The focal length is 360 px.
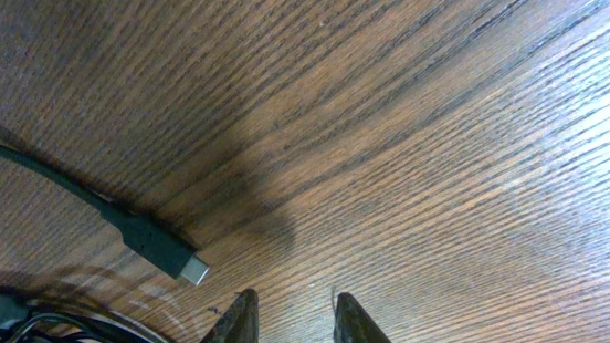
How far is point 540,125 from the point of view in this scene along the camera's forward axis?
8.6 centimetres

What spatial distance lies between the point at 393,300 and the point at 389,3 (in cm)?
9.2

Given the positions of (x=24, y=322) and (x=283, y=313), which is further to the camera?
(x=24, y=322)

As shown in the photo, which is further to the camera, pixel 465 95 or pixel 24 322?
pixel 24 322

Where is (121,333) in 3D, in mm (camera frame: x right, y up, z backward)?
(-82, -73, -157)

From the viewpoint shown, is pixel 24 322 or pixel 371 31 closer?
pixel 371 31

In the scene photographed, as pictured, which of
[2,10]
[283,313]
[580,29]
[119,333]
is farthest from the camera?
[119,333]

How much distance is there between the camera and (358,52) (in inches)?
3.41

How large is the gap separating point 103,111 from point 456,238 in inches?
4.45

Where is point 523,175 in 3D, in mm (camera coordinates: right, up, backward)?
(56, -1, -93)

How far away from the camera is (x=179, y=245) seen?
0.12 meters

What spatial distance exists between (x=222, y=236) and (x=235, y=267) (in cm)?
1.4

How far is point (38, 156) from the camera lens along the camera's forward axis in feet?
0.40

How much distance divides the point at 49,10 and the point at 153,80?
33 millimetres

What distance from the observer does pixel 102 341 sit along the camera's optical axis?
0.16m

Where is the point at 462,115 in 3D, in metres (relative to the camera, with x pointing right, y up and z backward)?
(0.039, 0.014, -0.089)

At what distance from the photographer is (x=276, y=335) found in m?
0.14

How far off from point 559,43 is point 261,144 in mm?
75

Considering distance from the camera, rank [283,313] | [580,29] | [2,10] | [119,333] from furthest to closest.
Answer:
1. [119,333]
2. [283,313]
3. [2,10]
4. [580,29]

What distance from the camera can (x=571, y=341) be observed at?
0.380 ft

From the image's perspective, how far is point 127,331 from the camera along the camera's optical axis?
15.9cm

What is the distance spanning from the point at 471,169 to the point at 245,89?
0.06m

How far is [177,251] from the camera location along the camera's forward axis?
120 millimetres
